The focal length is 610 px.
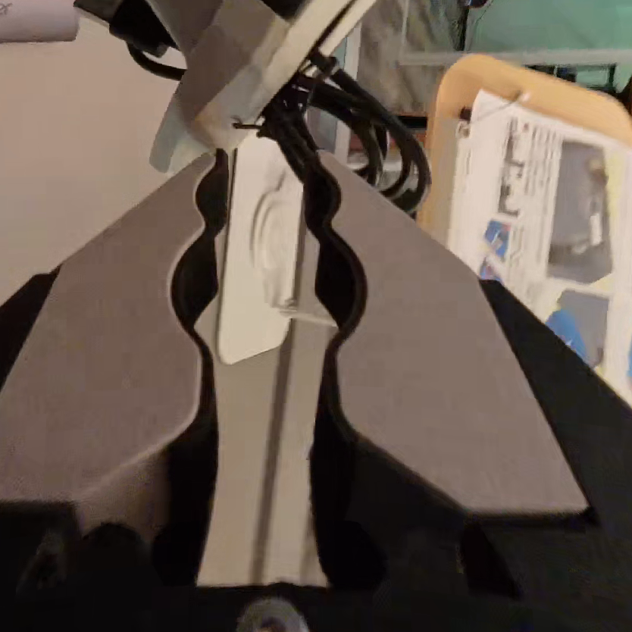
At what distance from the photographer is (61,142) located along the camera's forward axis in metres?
0.297

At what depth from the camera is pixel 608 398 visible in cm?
8.2

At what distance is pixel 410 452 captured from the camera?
73 millimetres

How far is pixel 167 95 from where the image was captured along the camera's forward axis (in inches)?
15.04

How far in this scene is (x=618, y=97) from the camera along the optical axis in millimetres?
1757

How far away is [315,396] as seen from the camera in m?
0.826

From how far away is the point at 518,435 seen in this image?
76mm

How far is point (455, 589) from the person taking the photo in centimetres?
6.2
